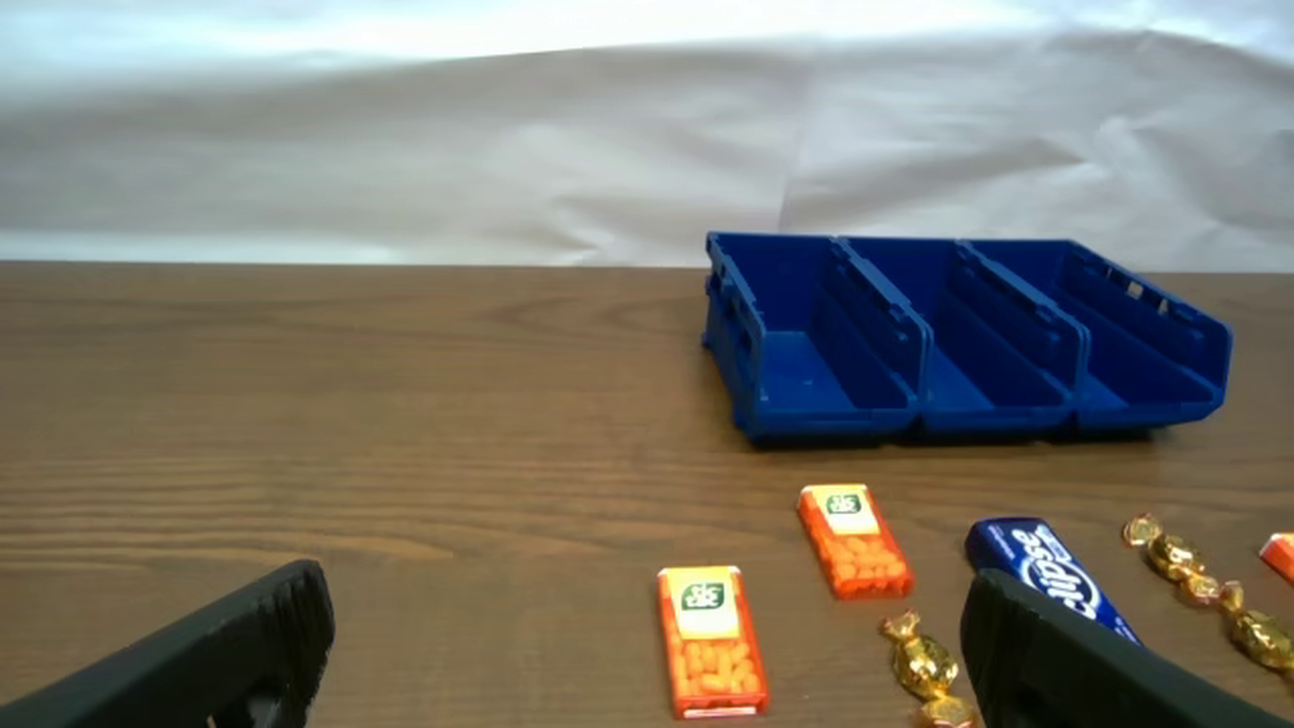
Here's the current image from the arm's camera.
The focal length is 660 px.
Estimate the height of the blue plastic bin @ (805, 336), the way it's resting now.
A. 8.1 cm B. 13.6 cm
A
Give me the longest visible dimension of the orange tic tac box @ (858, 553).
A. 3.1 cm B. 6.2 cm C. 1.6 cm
B
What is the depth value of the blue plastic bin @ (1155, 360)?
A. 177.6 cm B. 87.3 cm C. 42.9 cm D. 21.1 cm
C
